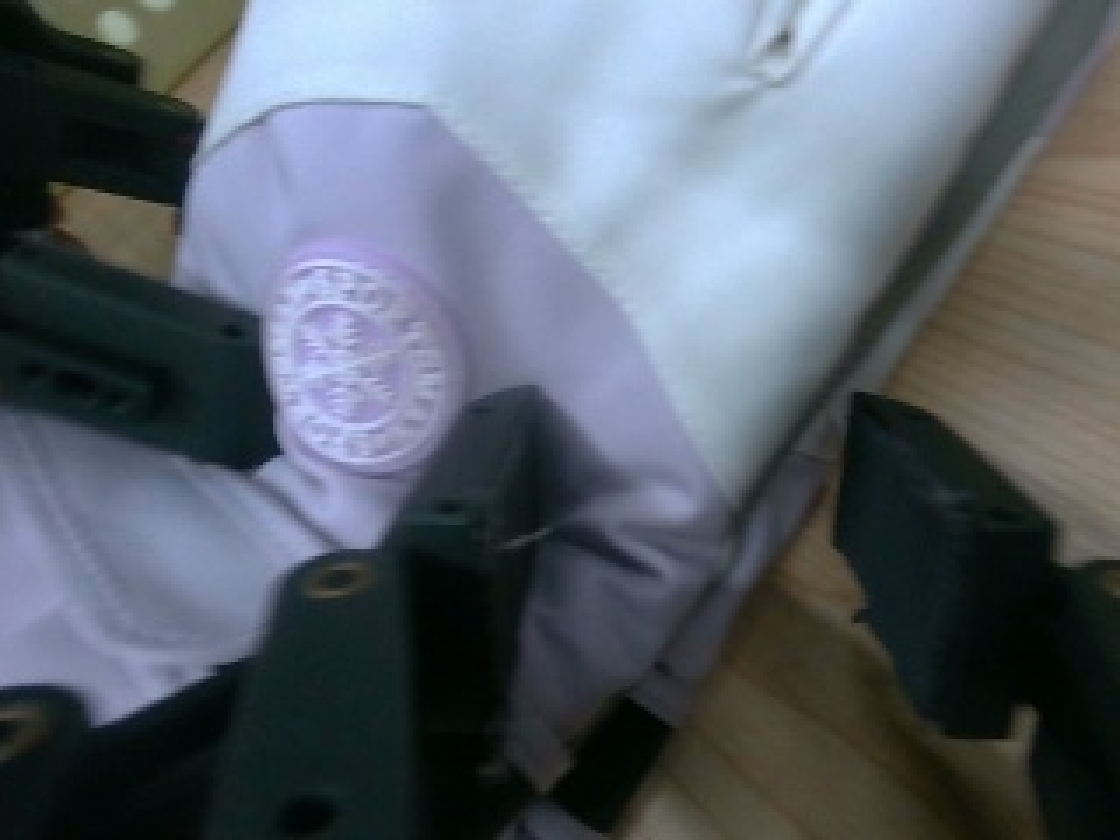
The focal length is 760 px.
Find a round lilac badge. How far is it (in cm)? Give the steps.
Location: (358, 362)
Opposite edges: (364, 257), (364, 474)
Span in the image = 474 - 257 = 217 px
Real span ≈ 2.7 cm
Distance = focal length * real span / span in the image = 760 * 2.7 / 217 = 9.5 cm
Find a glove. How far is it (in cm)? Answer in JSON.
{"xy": [607, 159], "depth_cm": 8.7}
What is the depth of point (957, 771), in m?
0.098
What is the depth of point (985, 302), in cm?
12.4
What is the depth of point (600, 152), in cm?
8.7
